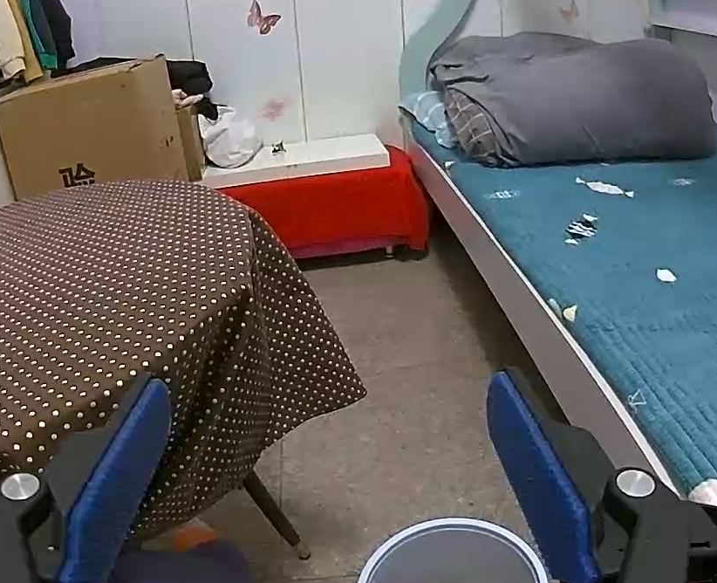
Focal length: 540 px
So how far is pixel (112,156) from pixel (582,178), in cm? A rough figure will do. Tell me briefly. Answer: The straight-line distance between pixel (112,156) and pixel (582,178) is 126 cm.
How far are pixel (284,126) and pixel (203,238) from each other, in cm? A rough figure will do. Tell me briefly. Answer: distance from pixel (284,126) to pixel (203,238) is roughly 158 cm
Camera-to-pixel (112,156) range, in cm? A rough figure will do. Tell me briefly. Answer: Pixel (112,156) lies at roughly 127 cm from the camera.
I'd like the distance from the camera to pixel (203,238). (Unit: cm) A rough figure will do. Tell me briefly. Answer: The camera is separated from pixel (203,238) by 52 cm.
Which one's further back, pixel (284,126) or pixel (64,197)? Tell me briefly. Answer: As for pixel (284,126) and pixel (64,197), the farther away is pixel (284,126).
